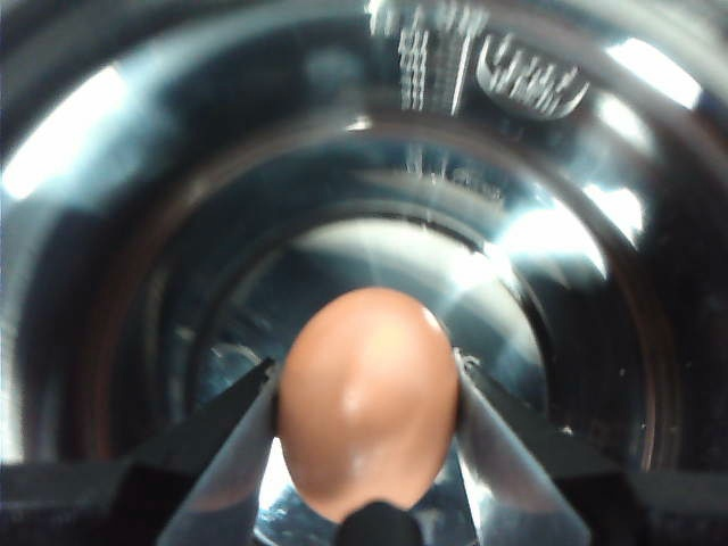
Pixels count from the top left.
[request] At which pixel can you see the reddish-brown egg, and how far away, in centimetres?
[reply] column 366, row 432, 10 centimetres
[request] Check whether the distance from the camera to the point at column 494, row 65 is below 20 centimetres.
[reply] Yes
